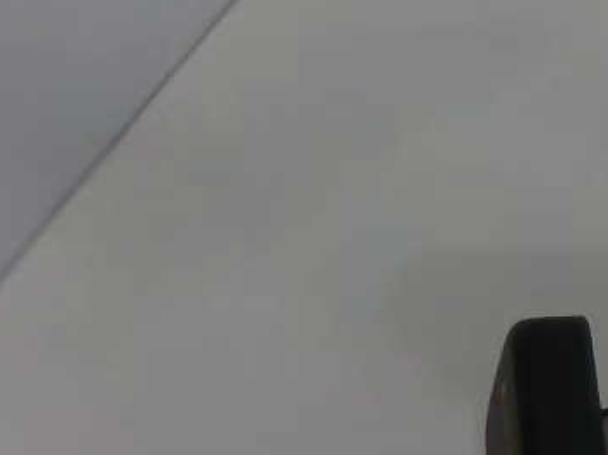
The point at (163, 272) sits 415 millimetres from the camera.
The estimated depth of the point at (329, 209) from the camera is 415 millimetres.
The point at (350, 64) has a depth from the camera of 462 millimetres.
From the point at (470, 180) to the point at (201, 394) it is 133 millimetres.
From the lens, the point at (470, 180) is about 409 millimetres away.
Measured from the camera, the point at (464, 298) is 377 millimetres away.
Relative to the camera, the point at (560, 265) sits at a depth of 376 millimetres.
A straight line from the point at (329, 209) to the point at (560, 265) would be 94 millimetres long.
